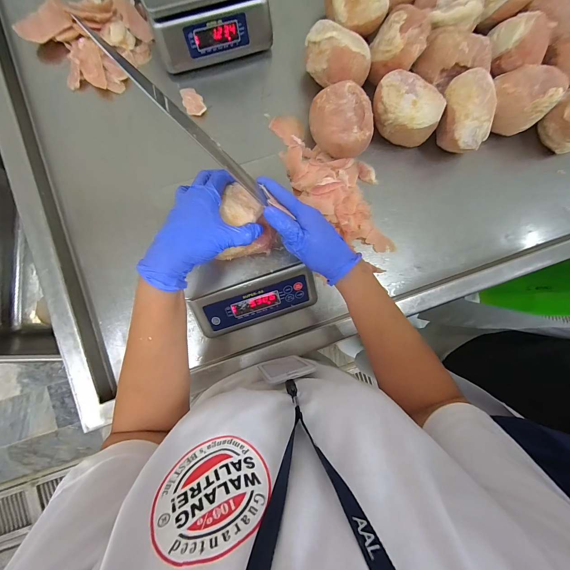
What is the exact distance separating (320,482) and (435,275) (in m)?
0.494

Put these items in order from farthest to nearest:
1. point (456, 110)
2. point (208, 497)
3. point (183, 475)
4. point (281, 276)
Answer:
point (456, 110) > point (281, 276) > point (183, 475) > point (208, 497)

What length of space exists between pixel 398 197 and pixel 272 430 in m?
0.542

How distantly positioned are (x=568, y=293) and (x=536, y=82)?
2.520ft

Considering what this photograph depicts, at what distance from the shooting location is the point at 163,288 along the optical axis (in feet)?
0.918

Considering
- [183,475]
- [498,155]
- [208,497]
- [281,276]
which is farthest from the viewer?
[498,155]

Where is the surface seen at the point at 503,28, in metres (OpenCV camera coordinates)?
(0.456, -0.536, 0.569)

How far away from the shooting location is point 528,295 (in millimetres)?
1079

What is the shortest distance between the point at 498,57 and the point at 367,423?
78.7cm

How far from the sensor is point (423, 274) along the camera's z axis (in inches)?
22.05

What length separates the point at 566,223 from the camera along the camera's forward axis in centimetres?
62.1

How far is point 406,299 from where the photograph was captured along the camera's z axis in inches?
20.31

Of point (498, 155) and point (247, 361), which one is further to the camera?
point (498, 155)

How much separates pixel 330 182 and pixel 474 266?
0.349m

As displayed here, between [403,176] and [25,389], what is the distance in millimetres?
1736

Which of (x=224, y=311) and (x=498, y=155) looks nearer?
(x=224, y=311)

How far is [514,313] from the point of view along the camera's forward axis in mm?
609

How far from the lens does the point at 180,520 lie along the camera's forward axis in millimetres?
178

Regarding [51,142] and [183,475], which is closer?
[183,475]

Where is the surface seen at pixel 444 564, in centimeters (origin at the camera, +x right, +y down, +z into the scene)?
(8.5, 14.9, 14.5)

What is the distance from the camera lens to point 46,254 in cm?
47.0

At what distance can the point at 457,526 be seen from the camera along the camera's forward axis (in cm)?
16.5

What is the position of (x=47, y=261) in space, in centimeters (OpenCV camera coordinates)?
(-40.9, -4.0, 46.9)
